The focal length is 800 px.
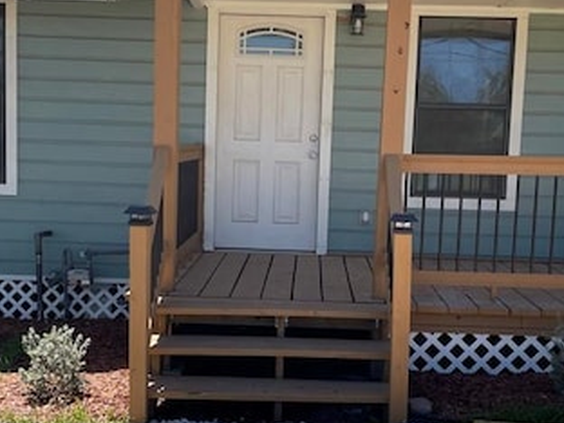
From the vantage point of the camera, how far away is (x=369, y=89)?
678 centimetres

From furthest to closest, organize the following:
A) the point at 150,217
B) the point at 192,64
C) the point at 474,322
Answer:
the point at 192,64 → the point at 474,322 → the point at 150,217

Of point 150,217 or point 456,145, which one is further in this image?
point 456,145

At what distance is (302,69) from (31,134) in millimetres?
2345

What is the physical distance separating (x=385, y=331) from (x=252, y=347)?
834mm

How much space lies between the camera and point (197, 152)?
20.3 ft

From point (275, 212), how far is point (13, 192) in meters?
2.23

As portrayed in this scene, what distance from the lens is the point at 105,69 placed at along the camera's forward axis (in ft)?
22.0

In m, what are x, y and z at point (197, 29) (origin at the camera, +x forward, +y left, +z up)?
(6.72, 0.70, 1.51)

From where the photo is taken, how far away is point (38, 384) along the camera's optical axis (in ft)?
15.1

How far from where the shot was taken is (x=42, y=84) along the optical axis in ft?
22.0

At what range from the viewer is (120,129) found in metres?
6.74

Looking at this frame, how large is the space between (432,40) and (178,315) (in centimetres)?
352

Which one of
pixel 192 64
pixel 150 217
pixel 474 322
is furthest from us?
pixel 192 64

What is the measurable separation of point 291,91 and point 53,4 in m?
2.09

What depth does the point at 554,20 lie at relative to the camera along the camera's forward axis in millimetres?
6751

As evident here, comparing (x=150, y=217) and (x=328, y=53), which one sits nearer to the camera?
(x=150, y=217)

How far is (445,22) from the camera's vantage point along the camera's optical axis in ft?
22.4

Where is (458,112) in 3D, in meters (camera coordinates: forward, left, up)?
(6.90, -1.51, 0.84)

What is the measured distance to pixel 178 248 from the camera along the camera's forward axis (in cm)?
551

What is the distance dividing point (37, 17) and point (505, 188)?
164 inches

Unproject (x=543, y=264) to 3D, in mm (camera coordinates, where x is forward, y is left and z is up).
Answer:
(6583, -2141, -439)

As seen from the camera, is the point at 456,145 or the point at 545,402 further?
the point at 456,145
